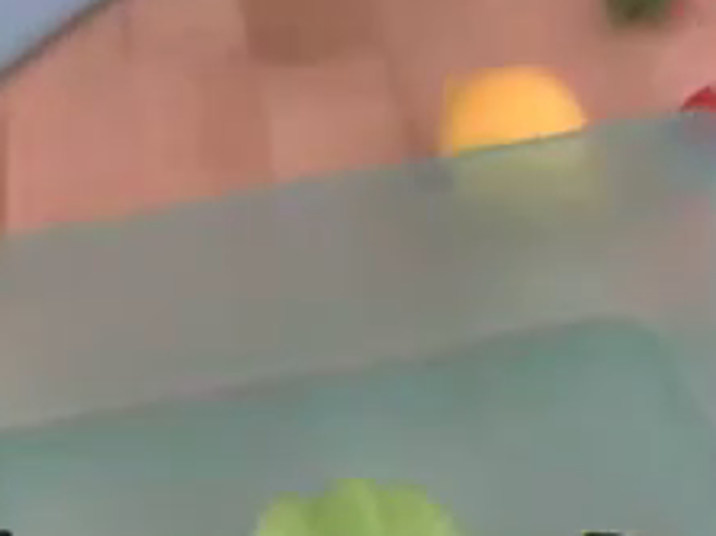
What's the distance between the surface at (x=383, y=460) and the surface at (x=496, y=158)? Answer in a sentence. The surface at (x=383, y=460) and the surface at (x=496, y=158) are 84 mm apart.
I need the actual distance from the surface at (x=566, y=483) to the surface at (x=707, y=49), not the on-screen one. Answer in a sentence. The estimated distance from the surface at (x=707, y=49) to the surface at (x=566, y=483) is 205 mm.
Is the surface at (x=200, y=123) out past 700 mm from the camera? No
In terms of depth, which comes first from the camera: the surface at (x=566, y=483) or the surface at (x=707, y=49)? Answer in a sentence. Looking at the surface at (x=566, y=483) and the surface at (x=707, y=49), what sits nearer the lens is the surface at (x=566, y=483).
